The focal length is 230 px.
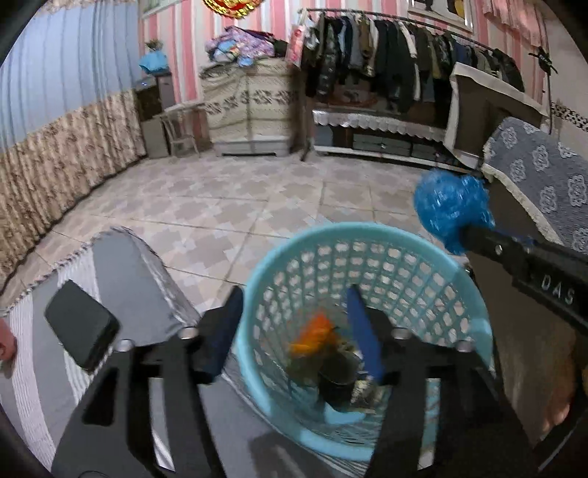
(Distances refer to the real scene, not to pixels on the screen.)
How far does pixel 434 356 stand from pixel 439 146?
212.8 centimetres

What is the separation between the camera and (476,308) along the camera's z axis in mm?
171

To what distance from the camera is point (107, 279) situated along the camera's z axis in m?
0.23

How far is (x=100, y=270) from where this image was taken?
0.24 meters

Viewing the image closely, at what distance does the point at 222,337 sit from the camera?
0.08 metres

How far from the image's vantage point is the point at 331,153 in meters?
1.89

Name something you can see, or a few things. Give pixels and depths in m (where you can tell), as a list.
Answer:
- blurred orange wrapper (315, 335): 0.269 m
- blue bag (452, 209): 0.129 m
- black phone (81, 331)
- teal plastic laundry-style basket (367, 231): 0.267 m
- grey striped cloth (139, 279): 0.236 m

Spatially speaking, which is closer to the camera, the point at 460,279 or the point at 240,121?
the point at 460,279

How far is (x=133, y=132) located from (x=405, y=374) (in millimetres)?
3076

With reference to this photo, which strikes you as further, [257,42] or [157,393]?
[257,42]

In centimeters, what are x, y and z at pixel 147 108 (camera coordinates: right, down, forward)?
(-169.5, -145.0, 192.7)

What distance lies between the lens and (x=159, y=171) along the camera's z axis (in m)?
1.87

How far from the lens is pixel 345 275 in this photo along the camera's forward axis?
305mm

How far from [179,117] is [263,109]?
45.01 inches

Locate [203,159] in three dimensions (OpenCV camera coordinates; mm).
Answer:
(-888, -732, 2015)

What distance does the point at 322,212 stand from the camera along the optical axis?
1204 mm

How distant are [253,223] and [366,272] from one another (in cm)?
90.4

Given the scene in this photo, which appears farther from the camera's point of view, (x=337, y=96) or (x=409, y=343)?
(x=337, y=96)
